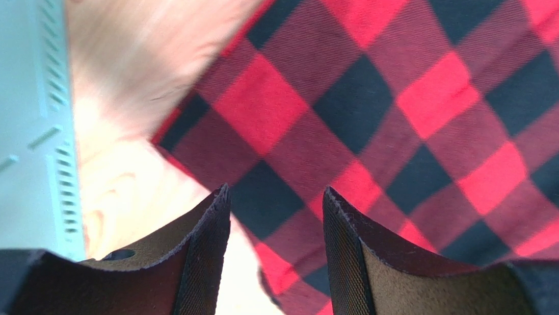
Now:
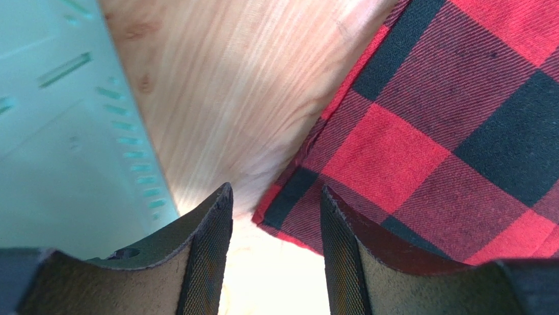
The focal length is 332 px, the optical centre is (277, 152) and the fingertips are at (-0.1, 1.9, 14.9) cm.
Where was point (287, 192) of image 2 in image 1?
[183, 120]
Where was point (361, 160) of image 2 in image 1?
[245, 102]
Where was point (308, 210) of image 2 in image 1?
[197, 140]
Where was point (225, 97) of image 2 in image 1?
[143, 24]
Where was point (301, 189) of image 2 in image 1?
[195, 119]
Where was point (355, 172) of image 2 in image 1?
[240, 113]
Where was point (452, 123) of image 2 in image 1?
[311, 82]
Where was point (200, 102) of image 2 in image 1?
[119, 24]
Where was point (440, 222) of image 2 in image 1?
[297, 165]
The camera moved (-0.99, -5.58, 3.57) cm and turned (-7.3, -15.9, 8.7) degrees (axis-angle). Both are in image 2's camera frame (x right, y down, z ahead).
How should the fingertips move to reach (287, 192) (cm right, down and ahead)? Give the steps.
In image 1: (183, 120)
Lens distortion: small
With the camera's turn undone = (183, 120) rotated by (7.3, 15.9, -8.7) degrees = (270, 86)
Parallax in y = 86 - 192 = -106 px
Pixels from centre = 86 - 152 = -66 px
Depth = (focal length * move down - pixels from centre * move ahead) / parallax = (332 * (-5.58) - (-66) * 3.57) / (-106) = (-1852.56 - (-235.62)) / (-106) = -1616.94 / (-106) = 15.3 cm
Right of the camera = (x - centre x) * depth / focal length = (287 - 277) * 15.3 / 332 = 0.5 cm
Down from the camera = (y - centre y) * depth / focal length = (192 - 152) * 15.3 / 332 = 1.8 cm
Offset = (right, down, depth) - fingertips = (0.5, 1.8, 15.3) - (-0.1, 1.9, 14.9) = (0.6, -0.1, 0.4) cm
Would closing now pinch that exact spot? yes
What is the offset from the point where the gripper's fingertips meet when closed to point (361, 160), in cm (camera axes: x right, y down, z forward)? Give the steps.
In image 1: (245, 102)
Lens distortion: small
With the camera's turn undone = (245, 102) rotated by (7.3, 15.9, -8.7) degrees = (327, 55)
Parallax in y = 55 - 160 = -105 px
Pixels from centre = 55 - 152 = -97 px
Depth = (focal length * move down - pixels from centre * move ahead) / parallax = (332 * (-5.58) - (-97) * 3.57) / (-105) = (-1852.56 - (-346.29)) / (-105) = -1506.27 / (-105) = 14.3 cm
Right of the camera = (x - centre x) * depth / focal length = (361 - 277) * 14.3 / 332 = 3.6 cm
Down from the camera = (y - centre y) * depth / focal length = (160 - 152) * 14.3 / 332 = 0.3 cm
Offset = (right, down, depth) - fingertips = (3.6, 0.3, 14.3) - (-0.1, 1.9, 14.9) = (3.7, -1.6, -0.6) cm
Would closing now pinch that exact spot? maybe
